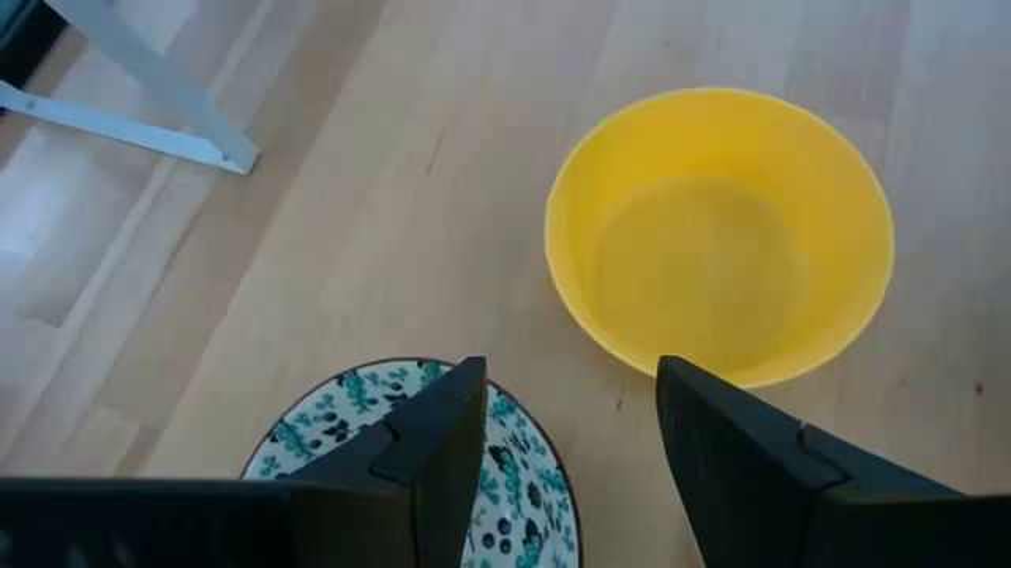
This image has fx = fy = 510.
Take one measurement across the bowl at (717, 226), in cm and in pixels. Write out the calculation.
Physical size ≈ 12.1 cm
Opposite edges: (547, 212), (892, 259)
Apparent size = √((892 − 547)² + (259 − 212)²) = 348 px
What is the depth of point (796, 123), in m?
0.193
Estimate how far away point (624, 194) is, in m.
0.240
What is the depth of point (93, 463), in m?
0.231
